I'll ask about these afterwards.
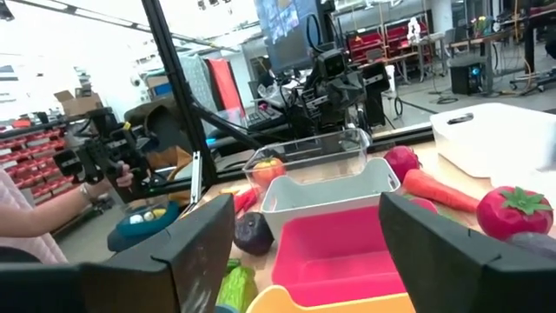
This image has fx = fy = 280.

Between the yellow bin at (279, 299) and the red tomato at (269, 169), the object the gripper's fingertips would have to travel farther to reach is the red tomato.
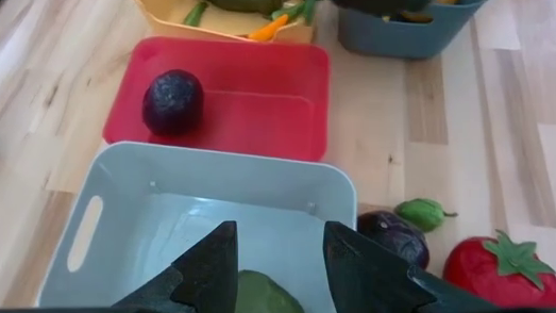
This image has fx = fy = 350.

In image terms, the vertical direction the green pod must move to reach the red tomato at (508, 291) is down.
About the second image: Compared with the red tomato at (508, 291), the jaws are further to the left in the image.
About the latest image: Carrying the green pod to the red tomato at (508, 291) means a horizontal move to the right in the frame.
